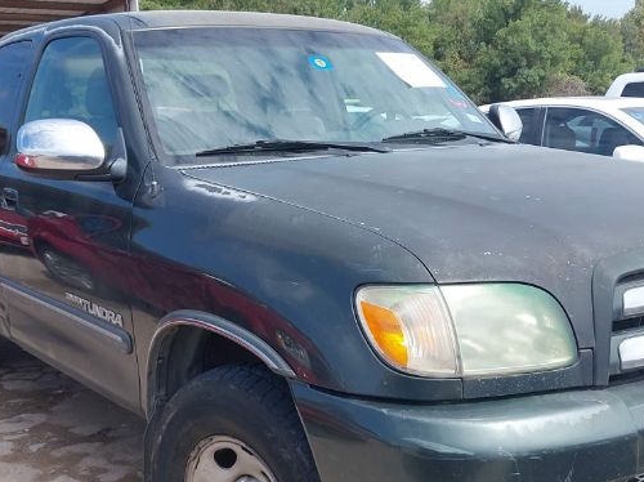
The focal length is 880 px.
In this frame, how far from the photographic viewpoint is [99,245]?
3.06 meters

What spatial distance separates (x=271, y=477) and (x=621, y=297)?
1022mm

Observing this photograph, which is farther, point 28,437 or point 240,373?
point 28,437

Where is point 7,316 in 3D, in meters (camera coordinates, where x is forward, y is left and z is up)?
(3.96, 1.41, -0.34)

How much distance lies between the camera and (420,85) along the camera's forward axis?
3.79 metres

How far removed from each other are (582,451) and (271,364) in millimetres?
787

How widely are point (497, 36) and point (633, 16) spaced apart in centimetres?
3420

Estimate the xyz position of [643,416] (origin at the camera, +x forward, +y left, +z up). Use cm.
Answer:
(206, -77, -42)

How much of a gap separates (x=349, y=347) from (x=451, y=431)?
0.31 m

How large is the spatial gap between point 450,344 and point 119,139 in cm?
157

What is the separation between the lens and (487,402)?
2037mm

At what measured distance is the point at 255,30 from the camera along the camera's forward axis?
3.58m

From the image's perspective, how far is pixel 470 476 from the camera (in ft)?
6.31

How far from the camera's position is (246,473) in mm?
2430

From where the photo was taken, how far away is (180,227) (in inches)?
106

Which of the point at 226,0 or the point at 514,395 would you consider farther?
the point at 226,0

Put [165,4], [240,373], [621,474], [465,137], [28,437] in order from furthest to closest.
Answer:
[165,4] → [28,437] → [465,137] → [240,373] → [621,474]

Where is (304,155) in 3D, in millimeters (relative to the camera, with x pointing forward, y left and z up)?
(3069, 59, 295)

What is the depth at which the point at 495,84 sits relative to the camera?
106 ft

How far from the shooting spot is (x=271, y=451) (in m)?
2.24

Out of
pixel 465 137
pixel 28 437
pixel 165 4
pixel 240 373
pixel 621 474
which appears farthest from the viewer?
pixel 165 4

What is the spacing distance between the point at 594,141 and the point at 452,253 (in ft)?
16.9

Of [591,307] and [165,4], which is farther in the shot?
[165,4]
